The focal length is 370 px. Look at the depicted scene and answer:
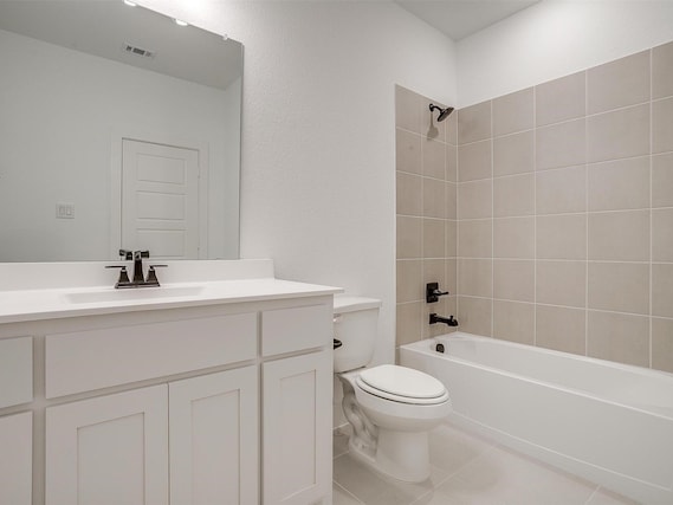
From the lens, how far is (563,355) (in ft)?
7.38

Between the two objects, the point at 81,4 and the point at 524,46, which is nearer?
the point at 81,4

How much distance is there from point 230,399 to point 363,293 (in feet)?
3.98

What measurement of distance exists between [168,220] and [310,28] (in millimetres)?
1267

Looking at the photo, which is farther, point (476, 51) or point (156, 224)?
point (476, 51)

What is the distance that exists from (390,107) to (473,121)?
2.43 ft

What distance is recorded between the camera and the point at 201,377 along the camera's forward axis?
1.04 metres

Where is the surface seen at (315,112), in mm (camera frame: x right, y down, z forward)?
(-118, -748, 1971)

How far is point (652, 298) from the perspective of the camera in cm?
198

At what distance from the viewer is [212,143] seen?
5.37 feet

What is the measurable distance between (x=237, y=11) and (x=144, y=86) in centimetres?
58

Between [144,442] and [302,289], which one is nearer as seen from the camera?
[144,442]

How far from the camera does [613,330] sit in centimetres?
211

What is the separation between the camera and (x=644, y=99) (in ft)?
6.61

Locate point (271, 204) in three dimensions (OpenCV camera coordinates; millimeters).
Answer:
(-321, -238, 1790)

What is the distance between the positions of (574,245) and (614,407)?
0.96 m

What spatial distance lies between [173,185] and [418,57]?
74.8 inches

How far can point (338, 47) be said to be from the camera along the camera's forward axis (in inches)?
81.9

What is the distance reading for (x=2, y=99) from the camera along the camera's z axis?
1.19 meters

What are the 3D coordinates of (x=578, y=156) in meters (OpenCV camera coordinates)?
(1.41, -0.56, 2.22)

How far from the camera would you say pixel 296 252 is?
6.17 ft

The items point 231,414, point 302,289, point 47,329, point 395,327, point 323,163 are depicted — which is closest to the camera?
point 47,329

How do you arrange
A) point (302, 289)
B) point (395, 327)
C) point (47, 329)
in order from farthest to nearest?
point (395, 327) → point (302, 289) → point (47, 329)
